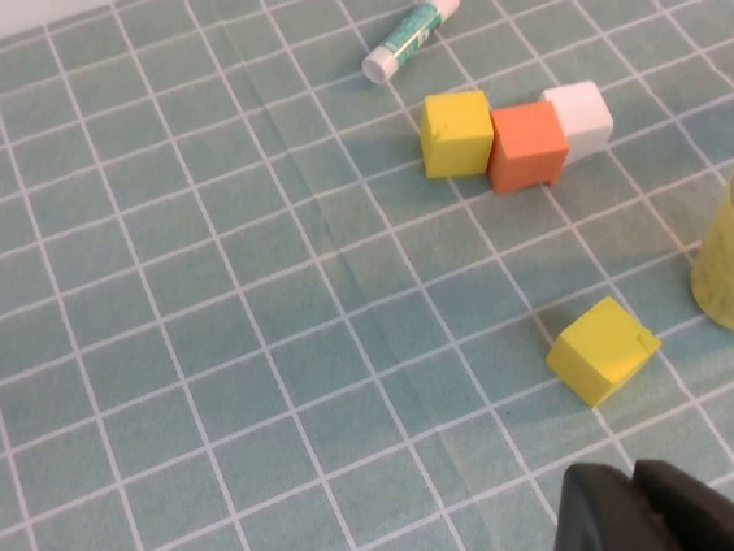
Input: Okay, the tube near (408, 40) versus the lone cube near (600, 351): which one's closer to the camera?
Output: the lone cube
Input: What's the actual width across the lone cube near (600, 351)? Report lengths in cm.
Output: 4.7 cm
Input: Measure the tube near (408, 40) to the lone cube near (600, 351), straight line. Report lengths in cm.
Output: 23.7 cm
